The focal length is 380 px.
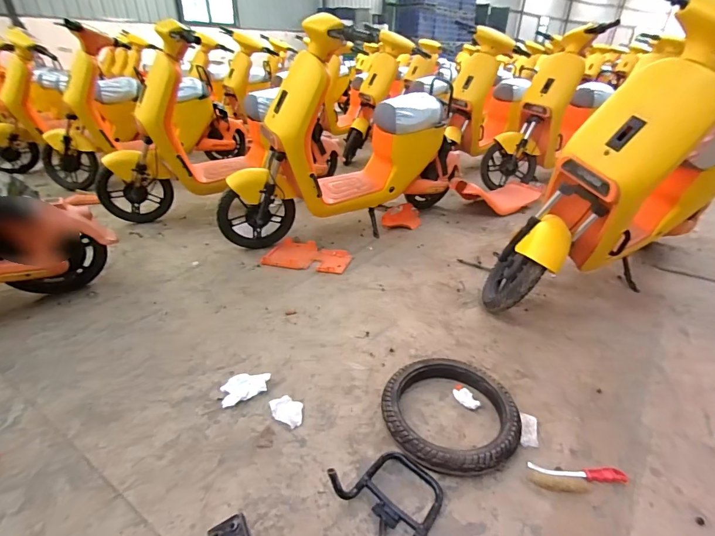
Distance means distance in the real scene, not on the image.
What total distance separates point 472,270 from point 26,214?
1667mm

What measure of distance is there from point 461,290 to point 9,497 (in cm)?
146.1

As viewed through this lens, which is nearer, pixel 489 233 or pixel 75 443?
pixel 75 443

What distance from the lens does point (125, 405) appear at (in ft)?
3.311

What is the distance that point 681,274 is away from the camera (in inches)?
67.62

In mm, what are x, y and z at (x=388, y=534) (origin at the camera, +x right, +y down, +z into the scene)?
(64, 558, 784)

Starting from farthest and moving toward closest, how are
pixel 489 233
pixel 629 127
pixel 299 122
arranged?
pixel 489 233
pixel 299 122
pixel 629 127

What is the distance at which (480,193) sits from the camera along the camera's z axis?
7.108ft

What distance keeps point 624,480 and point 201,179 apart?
214.4cm

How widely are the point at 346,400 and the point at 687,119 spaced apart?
1219 millimetres

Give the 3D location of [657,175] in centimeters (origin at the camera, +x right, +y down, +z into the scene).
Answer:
(88.8, -27.3, 110.9)

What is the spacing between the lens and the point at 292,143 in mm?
1555

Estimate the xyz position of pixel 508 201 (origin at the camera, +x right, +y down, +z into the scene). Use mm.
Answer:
(914, -407, 2274)

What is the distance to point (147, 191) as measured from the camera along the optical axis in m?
1.981

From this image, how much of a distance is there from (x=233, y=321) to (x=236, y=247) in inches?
22.85

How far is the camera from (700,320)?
1415 millimetres

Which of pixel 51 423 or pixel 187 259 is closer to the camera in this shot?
pixel 51 423

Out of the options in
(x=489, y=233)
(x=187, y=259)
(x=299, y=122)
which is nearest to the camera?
(x=299, y=122)

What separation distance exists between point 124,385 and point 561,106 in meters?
2.628

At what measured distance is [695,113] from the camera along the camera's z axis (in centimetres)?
100.6

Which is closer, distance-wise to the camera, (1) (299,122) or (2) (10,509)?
(2) (10,509)

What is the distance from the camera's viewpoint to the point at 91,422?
958 mm

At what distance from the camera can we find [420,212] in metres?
2.260
